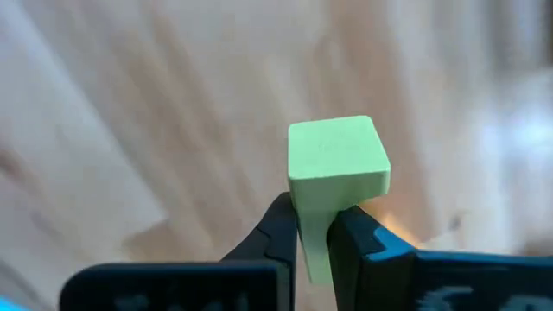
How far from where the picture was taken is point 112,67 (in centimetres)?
13.8

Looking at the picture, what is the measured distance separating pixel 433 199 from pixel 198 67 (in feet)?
0.60

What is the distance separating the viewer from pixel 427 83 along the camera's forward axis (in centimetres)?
17.8

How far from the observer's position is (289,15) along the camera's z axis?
14.9 cm

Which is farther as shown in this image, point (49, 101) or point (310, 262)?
point (49, 101)

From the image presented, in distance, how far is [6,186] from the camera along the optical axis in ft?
0.47

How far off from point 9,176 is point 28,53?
63 millimetres

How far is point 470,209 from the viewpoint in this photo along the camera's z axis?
8.49 inches

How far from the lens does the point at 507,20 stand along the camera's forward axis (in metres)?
0.18

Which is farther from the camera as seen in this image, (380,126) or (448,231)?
(448,231)

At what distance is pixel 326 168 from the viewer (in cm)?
7.9

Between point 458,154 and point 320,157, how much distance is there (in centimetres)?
16.2

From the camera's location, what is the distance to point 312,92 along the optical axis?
0.537 feet

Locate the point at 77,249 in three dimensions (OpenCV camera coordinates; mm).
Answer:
(-118, 53, 160)

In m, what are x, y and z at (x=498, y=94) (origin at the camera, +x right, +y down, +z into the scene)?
(0.149, -0.043, 0.192)

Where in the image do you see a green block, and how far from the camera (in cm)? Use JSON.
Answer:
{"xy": [336, 173], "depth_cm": 7.8}

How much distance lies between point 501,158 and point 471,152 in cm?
2.9
